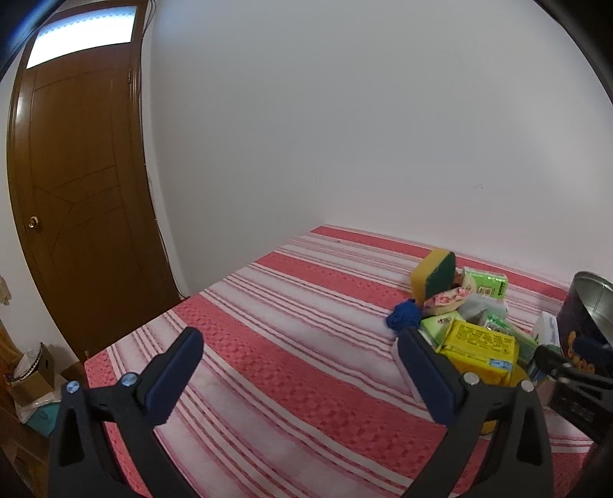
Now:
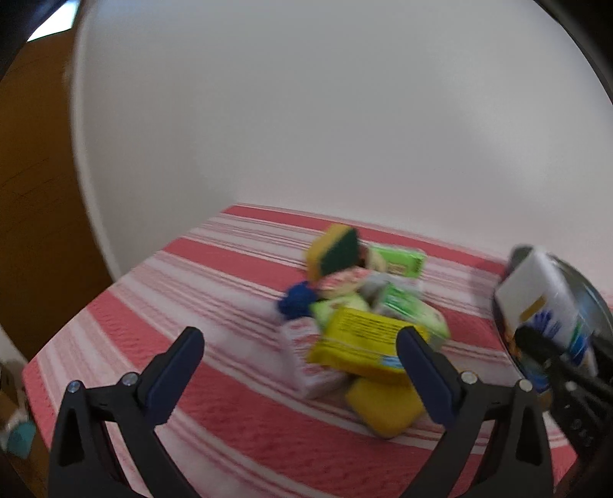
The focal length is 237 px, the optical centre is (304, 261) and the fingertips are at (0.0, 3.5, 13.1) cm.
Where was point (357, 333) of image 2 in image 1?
[469, 342]
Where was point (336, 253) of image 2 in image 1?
[439, 274]
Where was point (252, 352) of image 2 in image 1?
[367, 362]
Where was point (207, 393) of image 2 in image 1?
[324, 399]
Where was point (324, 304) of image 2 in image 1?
[434, 319]
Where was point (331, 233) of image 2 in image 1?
[434, 257]
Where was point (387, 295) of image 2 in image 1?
[488, 312]
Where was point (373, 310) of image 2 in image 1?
[479, 324]
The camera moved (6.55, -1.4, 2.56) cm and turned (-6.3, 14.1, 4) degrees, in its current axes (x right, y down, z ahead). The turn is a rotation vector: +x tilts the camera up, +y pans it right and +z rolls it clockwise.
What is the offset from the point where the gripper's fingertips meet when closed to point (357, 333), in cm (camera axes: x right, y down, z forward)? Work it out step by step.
Match in image 1: (469, 342)
Lens distortion: too large to triangulate
Depth by eye ≈ 18.1 cm
Right of the camera ≈ 4.2 cm
Down from the camera ≈ 5.8 cm
From the fingertips = (right, down, depth) - fingertips = (4.2, 5.8, 18.1) - (0.0, 3.5, 13.1) = (4.2, 2.3, 5.0) cm
Between the fingers? no
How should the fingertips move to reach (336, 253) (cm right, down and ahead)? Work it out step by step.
Match in image 1: (439, 274)
Lens distortion: too large to triangulate
Depth by eye ≈ 27.7 cm
Right of the camera = (x - centre x) × depth / focal length = (336 - 304) × 27.7 / 237 = 3.7 cm
Down from the camera = (y - centre y) × depth / focal length = (253 - 261) × 27.7 / 237 = -0.9 cm
From the fingertips = (right, down, depth) - fingertips = (3.7, -0.9, 27.7) - (0.0, 3.5, 13.1) = (3.7, -4.4, 14.6) cm
Between the fingers? no
